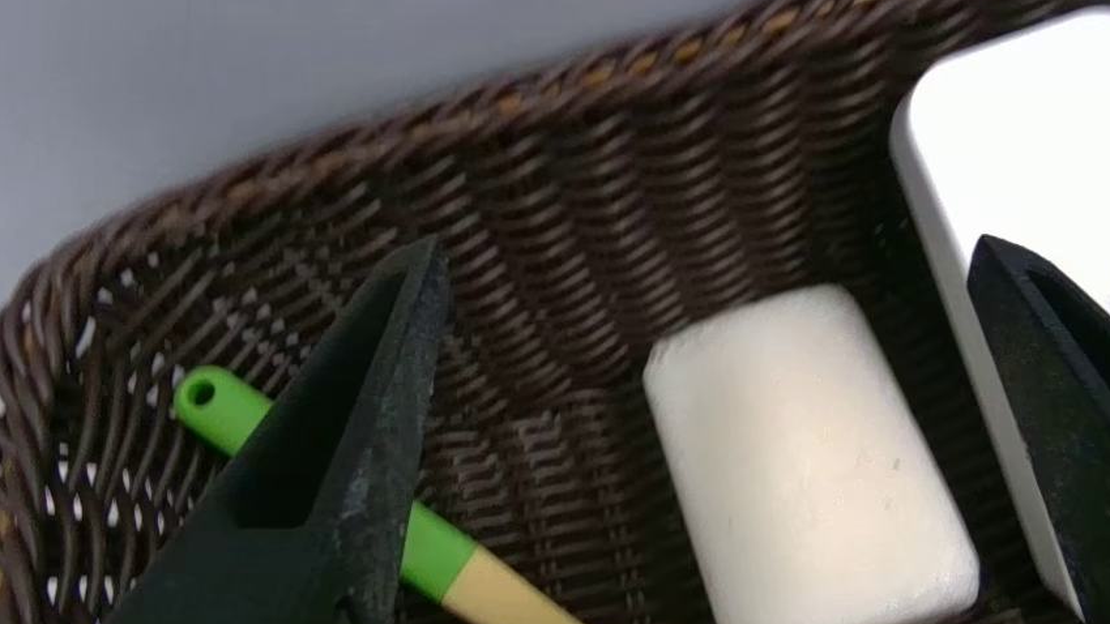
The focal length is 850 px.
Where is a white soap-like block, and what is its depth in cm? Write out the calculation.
Location: (833, 547)
Edge pixels: (683, 514), (922, 438)
Span in the image = sqrt((922 - 683)^2 + (514 - 438)^2) = 251 px
Real span: about 6.3 cm
Distance from the camera = focal length * real span / span in the image = 850 * 6.3 / 251 = 21.3 cm
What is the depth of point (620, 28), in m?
0.20
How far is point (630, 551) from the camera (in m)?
0.23
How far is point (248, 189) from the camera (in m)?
0.18
